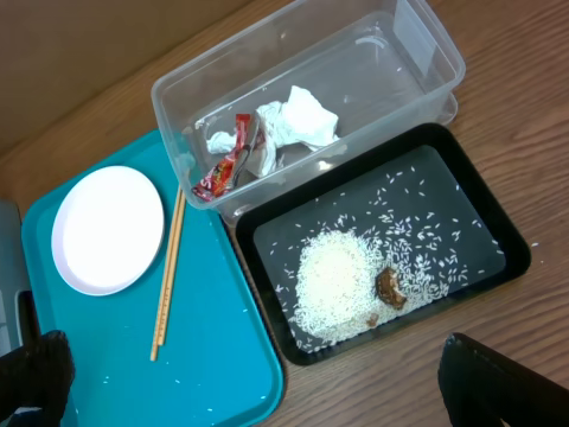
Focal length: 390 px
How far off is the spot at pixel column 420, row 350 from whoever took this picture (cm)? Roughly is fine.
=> Depth: 43 cm.
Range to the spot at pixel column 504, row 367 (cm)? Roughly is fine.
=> Close to 8 cm.
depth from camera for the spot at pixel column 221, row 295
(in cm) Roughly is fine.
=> The depth is 48 cm.
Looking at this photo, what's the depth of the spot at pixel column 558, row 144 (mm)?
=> 446 mm.
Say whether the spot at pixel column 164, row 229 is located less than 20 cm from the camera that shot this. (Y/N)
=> N
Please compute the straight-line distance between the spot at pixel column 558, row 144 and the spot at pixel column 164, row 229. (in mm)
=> Roughly 482 mm in a straight line.
